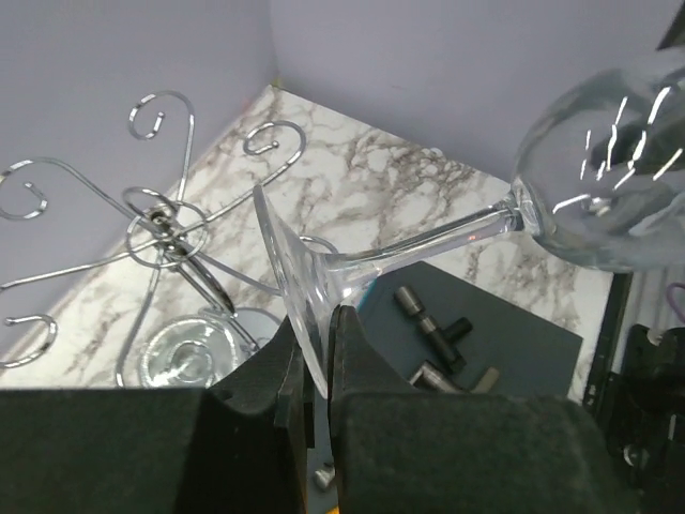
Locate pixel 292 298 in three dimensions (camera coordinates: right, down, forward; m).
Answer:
(-0.013, 0.009, 0.106)

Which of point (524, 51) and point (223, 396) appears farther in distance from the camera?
point (524, 51)

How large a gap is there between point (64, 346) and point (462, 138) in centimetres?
72.3

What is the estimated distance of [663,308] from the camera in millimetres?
637

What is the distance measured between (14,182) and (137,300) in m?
0.21

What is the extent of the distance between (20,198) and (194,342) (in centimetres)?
41.6

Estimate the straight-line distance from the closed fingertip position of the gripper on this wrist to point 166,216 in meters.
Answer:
0.18

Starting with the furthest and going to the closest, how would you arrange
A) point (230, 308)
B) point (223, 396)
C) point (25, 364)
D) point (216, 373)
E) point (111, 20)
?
point (25, 364) → point (111, 20) → point (230, 308) → point (216, 373) → point (223, 396)

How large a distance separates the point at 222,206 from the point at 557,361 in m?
0.56

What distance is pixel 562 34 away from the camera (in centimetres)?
56.0

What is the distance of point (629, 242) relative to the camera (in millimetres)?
121

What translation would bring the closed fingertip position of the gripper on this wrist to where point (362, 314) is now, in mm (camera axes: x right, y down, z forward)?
(29, 52, 423)

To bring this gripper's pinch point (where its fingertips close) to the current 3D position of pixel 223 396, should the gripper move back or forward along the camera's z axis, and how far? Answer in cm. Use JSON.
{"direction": "back", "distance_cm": 7.8}

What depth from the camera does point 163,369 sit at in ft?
0.77

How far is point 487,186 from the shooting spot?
0.74 metres

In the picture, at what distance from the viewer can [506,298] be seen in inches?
25.20

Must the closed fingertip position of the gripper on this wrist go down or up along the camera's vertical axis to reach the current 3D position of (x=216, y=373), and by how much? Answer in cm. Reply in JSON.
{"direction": "down", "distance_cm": 4.6}

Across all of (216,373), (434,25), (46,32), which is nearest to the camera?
(216,373)

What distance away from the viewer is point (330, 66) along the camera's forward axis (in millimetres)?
793

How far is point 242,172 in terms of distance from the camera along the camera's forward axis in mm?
739

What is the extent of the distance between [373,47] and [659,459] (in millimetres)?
736

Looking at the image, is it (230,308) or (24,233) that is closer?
(230,308)

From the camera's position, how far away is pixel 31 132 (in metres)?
0.48

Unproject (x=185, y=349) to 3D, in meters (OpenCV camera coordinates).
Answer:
(-0.094, 0.051, 0.245)

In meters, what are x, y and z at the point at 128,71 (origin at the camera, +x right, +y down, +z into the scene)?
(-0.291, -0.256, 0.556)

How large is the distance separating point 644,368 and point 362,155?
1.789 feet

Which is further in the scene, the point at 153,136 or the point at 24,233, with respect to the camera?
the point at 153,136
